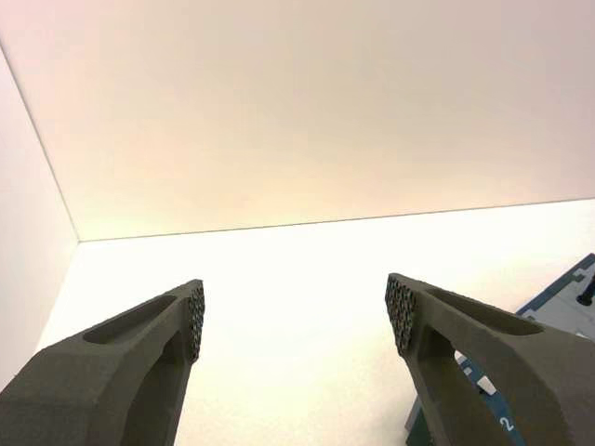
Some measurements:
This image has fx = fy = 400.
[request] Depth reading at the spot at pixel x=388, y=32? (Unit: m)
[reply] 0.483
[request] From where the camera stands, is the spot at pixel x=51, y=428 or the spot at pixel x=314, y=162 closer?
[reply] spot at pixel x=51, y=428
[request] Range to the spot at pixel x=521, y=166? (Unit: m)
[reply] 0.629
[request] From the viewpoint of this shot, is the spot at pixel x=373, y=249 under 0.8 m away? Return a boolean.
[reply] True
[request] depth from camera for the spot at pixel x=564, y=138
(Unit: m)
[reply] 0.612
